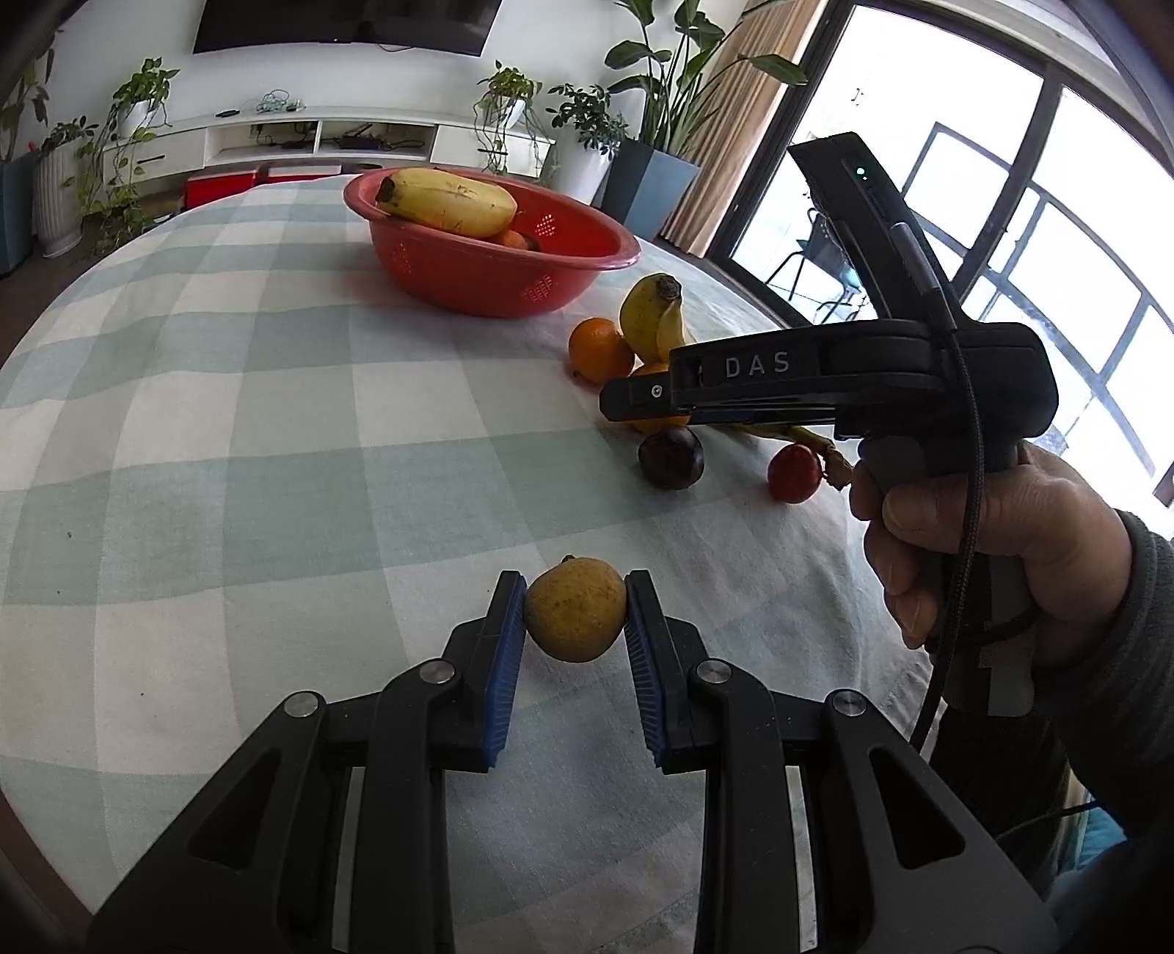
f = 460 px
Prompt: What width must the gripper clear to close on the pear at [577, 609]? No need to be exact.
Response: 28 mm.

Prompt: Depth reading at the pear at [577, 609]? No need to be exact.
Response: 107 mm.

